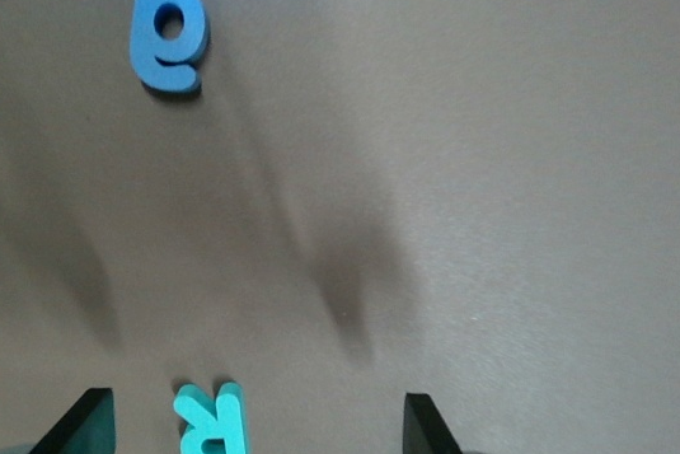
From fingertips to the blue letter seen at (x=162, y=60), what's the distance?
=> 4.8 inches
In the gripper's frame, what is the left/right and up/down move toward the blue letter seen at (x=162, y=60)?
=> 1.2 inches to the left / 4.6 inches up
